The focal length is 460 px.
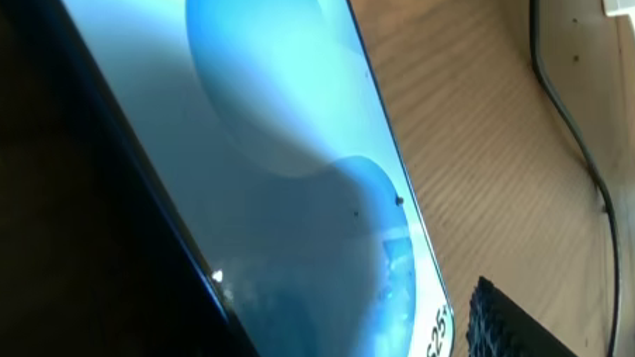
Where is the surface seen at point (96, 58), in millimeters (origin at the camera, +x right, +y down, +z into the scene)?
(-32, -17, 68)

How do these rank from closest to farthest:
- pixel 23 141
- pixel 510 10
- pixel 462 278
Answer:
1. pixel 23 141
2. pixel 462 278
3. pixel 510 10

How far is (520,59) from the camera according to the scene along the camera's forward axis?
0.662ft

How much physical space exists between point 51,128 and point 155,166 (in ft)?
0.061

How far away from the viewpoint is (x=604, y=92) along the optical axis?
302 millimetres

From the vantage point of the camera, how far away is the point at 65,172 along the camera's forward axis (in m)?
0.078

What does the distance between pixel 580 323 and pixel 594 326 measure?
0.034m

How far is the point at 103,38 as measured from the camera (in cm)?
6.8

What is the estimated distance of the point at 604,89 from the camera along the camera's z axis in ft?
0.990

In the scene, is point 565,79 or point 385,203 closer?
point 385,203

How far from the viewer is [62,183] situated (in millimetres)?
78

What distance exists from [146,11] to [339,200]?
54mm

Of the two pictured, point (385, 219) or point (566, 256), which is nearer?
point (385, 219)

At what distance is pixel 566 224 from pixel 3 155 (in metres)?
0.263

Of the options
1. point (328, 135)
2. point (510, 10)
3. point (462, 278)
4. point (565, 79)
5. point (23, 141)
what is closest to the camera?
point (23, 141)

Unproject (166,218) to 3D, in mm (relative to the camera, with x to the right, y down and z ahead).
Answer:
(-24, 6, 75)

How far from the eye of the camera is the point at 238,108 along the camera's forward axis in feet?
0.278

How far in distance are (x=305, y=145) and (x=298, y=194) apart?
0.035 ft

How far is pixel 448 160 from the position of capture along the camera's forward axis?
16.0cm

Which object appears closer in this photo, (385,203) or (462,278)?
(385,203)

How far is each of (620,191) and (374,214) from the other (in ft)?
1.023

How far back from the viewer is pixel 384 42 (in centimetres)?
13.3

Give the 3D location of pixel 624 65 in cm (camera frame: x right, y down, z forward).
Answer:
(24.6, -9.0, 33.7)
